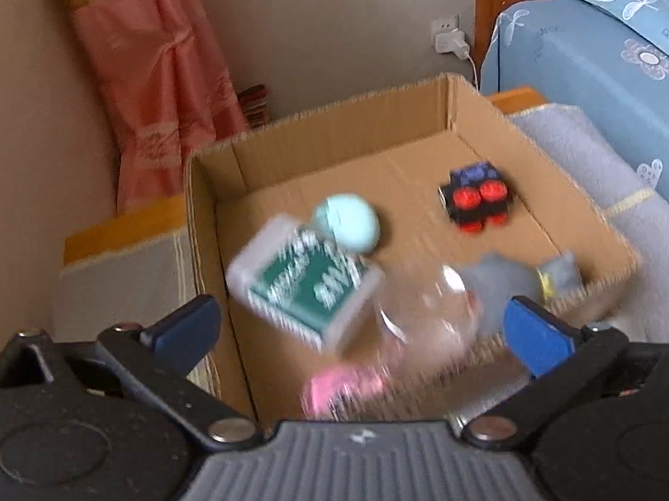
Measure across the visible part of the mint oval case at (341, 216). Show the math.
Physical span ≈ 5.4 cm
Edge pixels: (320, 203), (379, 239)
Span in pixels = sqrt((379 - 320)^2 + (239 - 203)^2) = 69 px
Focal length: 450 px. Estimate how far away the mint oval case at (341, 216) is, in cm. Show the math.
Depth = focal length * physical span / span in pixels = 450 * 5.4 / 69 = 35.2 cm
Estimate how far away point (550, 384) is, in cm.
7.2
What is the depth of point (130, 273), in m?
0.348
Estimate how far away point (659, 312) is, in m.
0.277
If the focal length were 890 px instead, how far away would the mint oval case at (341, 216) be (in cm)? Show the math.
Depth = focal length * physical span / span in pixels = 890 * 5.4 / 69 = 69.7 cm
